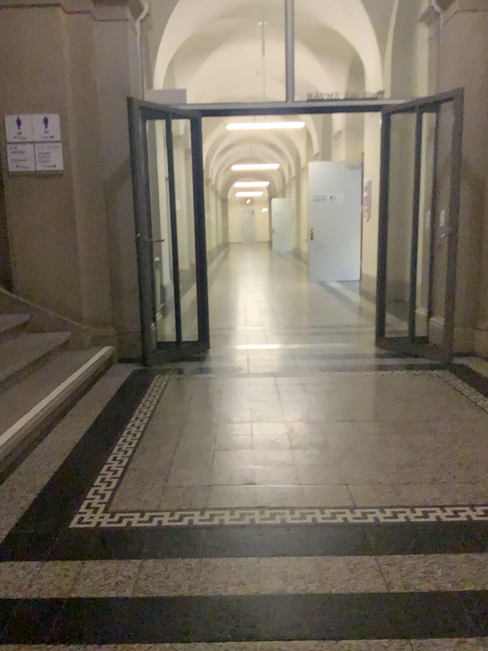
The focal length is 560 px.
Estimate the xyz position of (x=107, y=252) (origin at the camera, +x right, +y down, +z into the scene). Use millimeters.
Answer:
(-1161, -622, 4769)

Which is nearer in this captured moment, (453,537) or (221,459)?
(453,537)

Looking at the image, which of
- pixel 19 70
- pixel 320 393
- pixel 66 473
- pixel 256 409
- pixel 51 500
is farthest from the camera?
pixel 19 70

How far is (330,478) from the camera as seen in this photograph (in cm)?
253

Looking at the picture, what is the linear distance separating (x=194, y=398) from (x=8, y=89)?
2849 mm

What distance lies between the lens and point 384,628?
160 centimetres

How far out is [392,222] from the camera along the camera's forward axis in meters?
5.00

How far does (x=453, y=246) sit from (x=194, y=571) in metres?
3.66

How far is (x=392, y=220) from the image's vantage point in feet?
16.4

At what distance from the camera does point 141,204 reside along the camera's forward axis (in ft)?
14.5

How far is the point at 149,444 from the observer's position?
9.79ft

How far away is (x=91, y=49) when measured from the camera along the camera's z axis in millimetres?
4488

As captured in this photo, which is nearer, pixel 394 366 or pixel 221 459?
pixel 221 459

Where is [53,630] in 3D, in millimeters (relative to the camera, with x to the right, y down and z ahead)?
(-533, 854, 1585)

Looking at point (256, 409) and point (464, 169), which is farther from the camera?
point (464, 169)

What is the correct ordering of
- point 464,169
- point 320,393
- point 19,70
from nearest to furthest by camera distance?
point 320,393
point 19,70
point 464,169

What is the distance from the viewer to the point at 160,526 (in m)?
2.14

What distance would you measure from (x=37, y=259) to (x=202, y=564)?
3.34 metres

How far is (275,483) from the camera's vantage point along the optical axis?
249cm

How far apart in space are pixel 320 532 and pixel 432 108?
12.4 ft

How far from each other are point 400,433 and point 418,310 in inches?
81.5

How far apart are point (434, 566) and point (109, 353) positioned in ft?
10.7

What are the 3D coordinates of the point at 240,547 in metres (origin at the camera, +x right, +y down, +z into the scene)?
(-0.01, 0.78, 1.99)
